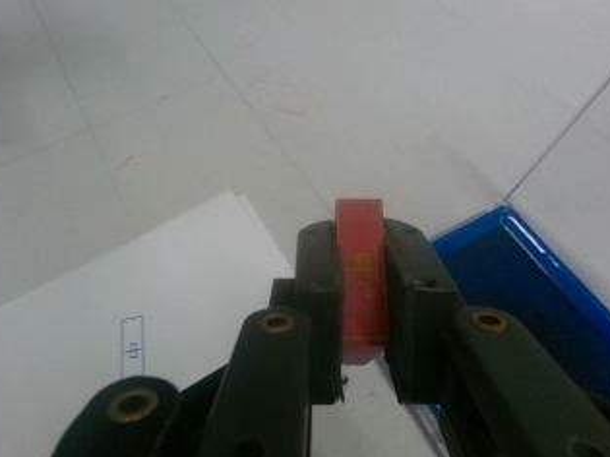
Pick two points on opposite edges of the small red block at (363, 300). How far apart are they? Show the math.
Actual size ≈ 3.8 cm
Opposite edges: (358, 201), (367, 361)
Size in pixels = √((367 - 358)² + (361 - 201)²) = 160 px
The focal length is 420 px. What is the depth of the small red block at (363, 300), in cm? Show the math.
Distance = focal length × actual size / size in pixels = 420 × 3.8 / 160 = 10.0 cm
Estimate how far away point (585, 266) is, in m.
0.19
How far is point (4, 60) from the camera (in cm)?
29.9
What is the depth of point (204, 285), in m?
0.20
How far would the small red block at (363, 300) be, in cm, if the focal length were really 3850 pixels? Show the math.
Distance = focal length × actual size / size in pixels = 3850 × 3.8 / 160 = 91.4 cm
